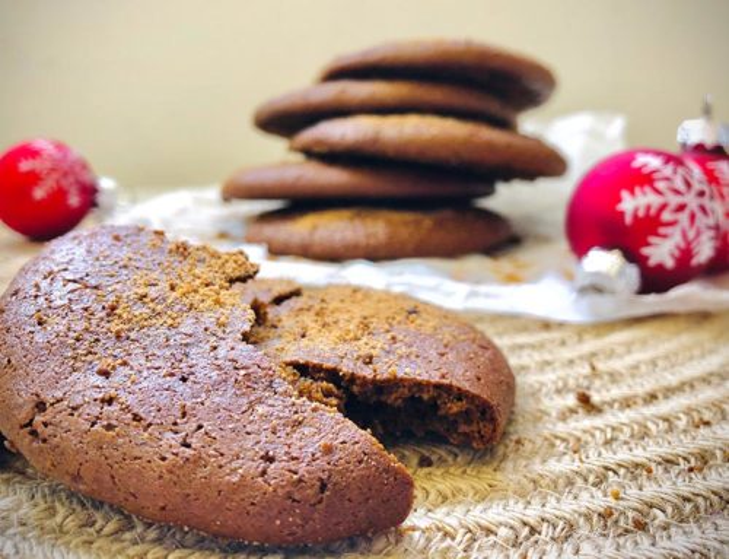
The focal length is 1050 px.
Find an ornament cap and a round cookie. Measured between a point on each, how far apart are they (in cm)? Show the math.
Ornament cap: pixel (607, 273), depth ≈ 27.8 cm
Round cookie: pixel (387, 359), depth ≈ 21.3 cm
Gap across the image ≈ 6.3 cm
Depth gap = 27.8 - 21.3 = 6.5 cm
Straight-line distance = sqrt(gap across the image^2 + depth gap^2) = sqrt(6.3^2 + 6.5^2) = 9.1 cm
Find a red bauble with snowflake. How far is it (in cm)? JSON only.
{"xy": [648, 215], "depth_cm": 28.0}
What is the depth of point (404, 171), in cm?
31.2
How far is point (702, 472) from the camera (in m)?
0.21
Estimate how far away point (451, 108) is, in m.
0.31
